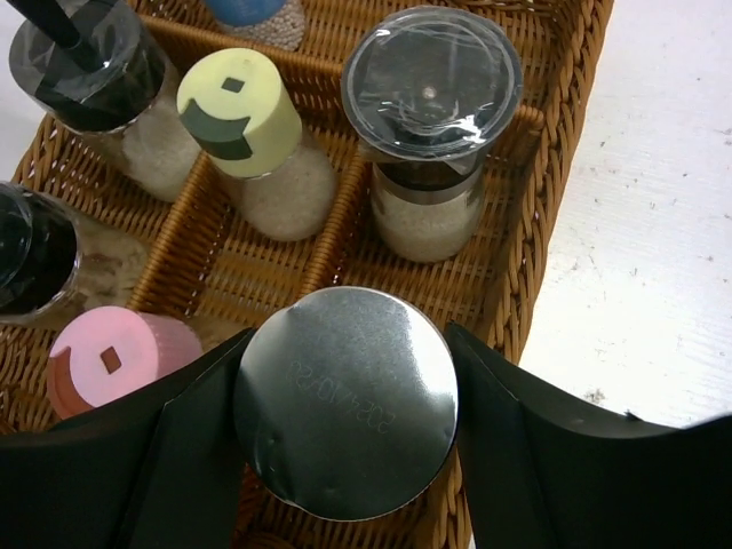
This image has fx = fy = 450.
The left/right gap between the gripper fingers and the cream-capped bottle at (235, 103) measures 0.05 meters to the left.
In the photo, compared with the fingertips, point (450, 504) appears lower.
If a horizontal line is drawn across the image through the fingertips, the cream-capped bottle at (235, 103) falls above it.
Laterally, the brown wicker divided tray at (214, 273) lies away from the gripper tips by 0.09 meters to the left.
